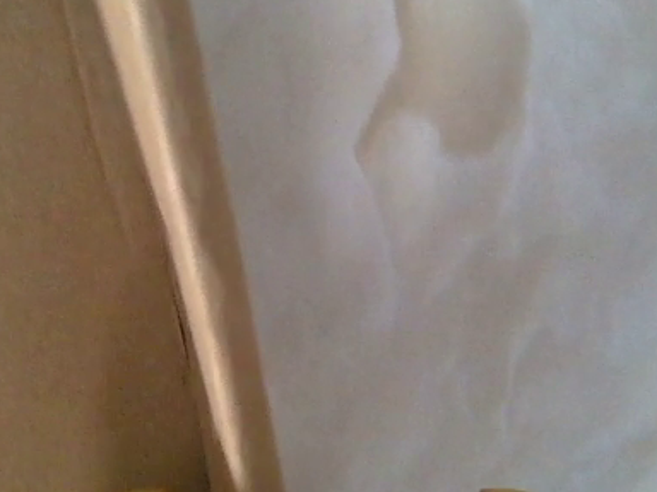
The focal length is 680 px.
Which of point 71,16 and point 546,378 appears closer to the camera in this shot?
point 71,16

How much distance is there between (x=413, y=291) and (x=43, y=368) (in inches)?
2.45

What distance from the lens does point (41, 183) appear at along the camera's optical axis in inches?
3.72

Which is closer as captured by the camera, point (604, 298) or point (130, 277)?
point (130, 277)

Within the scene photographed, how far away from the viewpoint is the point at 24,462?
106mm

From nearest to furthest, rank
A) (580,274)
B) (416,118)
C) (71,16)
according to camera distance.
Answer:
(71,16) → (416,118) → (580,274)

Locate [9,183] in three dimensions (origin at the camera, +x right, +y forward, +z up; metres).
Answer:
(-0.045, 0.094, 0.009)

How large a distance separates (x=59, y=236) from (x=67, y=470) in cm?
4.0

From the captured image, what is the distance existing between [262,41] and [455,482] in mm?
94

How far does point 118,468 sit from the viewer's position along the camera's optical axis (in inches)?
4.40

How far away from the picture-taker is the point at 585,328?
13.5 cm

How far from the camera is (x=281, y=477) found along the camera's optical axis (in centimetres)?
12.2

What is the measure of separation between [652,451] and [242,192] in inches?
4.51

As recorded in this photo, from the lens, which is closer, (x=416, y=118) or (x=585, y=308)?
(x=416, y=118)

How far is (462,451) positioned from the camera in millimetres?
135

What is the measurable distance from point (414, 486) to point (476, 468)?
0.045ft

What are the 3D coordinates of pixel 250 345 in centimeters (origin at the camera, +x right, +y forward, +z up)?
(-1.3, 11.2, -1.7)

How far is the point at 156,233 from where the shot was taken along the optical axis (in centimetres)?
10.1

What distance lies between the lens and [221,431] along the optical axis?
110mm

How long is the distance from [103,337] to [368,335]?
0.147 feet

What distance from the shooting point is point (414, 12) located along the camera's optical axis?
4.11 inches

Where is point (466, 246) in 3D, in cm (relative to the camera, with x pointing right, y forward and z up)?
(2.4, 12.0, 0.0)

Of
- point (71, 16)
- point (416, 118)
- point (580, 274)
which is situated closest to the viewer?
point (71, 16)
